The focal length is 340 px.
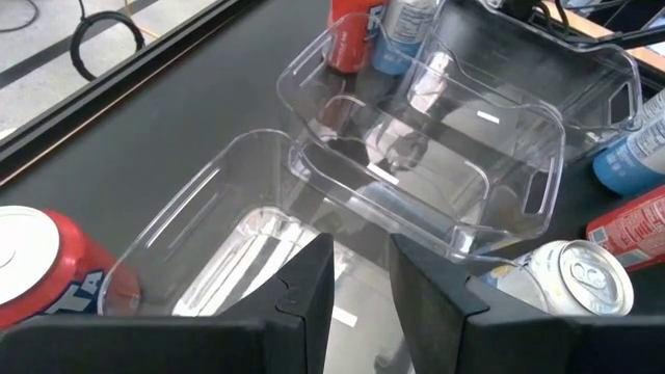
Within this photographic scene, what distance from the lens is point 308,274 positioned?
74 mm

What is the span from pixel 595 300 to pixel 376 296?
16.5cm

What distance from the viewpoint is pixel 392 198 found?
0.370m

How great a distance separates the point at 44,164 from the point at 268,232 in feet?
0.734

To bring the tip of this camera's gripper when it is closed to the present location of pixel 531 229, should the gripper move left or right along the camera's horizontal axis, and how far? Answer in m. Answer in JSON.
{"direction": "right", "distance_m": 0.148}

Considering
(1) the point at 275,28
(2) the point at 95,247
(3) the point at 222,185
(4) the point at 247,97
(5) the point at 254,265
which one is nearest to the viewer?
(2) the point at 95,247

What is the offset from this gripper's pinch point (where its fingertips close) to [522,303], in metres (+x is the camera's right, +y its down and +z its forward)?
(0.025, 0.002, -0.047)

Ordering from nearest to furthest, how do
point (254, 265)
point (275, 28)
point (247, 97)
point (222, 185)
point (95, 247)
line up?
point (95, 247) < point (222, 185) < point (254, 265) < point (247, 97) < point (275, 28)

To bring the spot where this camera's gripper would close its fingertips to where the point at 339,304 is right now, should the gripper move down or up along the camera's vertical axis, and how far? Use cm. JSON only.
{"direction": "down", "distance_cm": 8.4}

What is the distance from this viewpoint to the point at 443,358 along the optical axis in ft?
0.224

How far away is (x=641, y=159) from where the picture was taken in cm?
40.3

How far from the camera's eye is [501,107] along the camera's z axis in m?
0.430

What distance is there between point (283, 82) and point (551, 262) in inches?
10.31

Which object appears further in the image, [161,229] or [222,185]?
[222,185]

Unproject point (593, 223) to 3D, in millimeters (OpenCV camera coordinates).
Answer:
(303, 39, 390)

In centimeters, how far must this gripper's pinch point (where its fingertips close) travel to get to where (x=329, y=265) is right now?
2.9

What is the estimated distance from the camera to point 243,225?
0.324 metres

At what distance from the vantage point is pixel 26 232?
170 mm

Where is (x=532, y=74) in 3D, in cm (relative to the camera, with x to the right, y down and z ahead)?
(31.9, -18.8, 53.9)

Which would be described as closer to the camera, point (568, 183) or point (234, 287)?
point (234, 287)

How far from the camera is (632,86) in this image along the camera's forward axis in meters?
0.412

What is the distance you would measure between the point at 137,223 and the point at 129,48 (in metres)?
1.487

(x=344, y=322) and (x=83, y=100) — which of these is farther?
(x=83, y=100)

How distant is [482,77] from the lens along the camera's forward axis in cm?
51.3

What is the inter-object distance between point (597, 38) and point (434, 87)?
33.9 centimetres

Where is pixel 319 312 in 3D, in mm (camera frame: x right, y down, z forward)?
(-3, 25, 69)

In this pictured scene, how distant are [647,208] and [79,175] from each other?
1.833 ft
